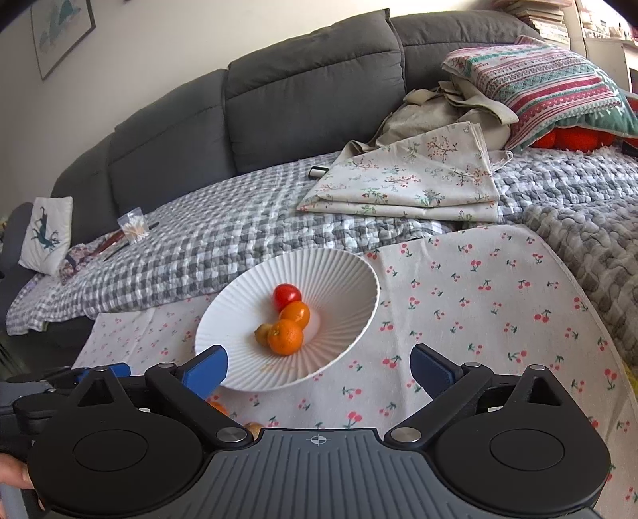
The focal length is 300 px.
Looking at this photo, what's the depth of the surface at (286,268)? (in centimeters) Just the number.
40.5

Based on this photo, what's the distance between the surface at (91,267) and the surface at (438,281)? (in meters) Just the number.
0.902

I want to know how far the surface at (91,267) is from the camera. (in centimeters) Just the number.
70.1

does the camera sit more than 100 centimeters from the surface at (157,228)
no

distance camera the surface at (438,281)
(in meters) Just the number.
0.331

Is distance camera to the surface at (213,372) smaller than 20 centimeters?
yes

